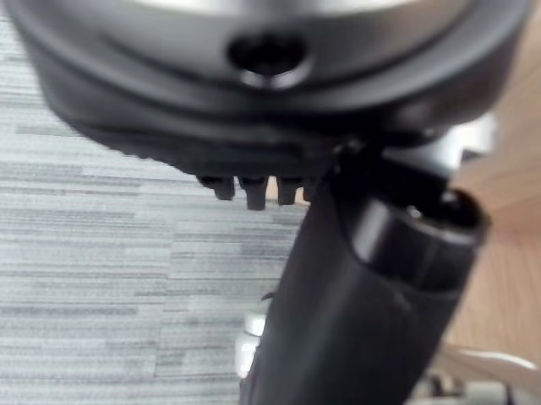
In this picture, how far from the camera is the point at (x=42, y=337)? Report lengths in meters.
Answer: 0.47 m
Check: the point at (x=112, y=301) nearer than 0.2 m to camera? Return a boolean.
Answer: False
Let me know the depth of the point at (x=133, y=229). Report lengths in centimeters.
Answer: 55 cm
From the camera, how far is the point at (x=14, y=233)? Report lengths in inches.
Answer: 20 in
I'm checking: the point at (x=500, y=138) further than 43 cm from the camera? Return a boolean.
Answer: False
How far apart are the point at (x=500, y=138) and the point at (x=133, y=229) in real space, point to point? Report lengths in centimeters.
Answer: 64 cm
